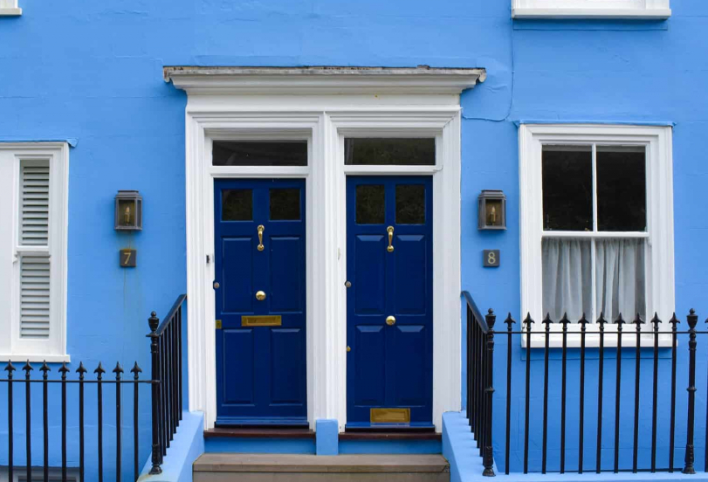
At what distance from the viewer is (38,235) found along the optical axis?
19.7ft

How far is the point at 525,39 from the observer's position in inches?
239

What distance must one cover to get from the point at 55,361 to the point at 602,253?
172 inches

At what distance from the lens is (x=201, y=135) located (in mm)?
5919

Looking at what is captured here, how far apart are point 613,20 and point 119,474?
4943 mm

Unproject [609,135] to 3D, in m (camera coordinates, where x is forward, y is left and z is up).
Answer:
(6.07, -1.99, 0.82)

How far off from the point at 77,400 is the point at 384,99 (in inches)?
131

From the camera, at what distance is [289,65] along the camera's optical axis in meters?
5.97

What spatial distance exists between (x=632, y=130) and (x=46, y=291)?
4764mm

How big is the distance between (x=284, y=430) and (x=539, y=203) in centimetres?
265

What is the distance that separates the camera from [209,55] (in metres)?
5.97

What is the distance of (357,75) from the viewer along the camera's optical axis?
585 centimetres

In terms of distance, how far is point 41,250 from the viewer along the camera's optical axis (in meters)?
5.93

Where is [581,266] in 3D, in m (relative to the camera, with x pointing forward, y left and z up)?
(6.17, -1.81, -0.20)

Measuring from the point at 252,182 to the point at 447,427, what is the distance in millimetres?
2400

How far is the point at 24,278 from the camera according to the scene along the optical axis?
6.00 metres

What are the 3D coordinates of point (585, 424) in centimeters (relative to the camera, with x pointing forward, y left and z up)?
(598, -178, -142)

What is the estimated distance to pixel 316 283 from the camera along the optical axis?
19.3 feet
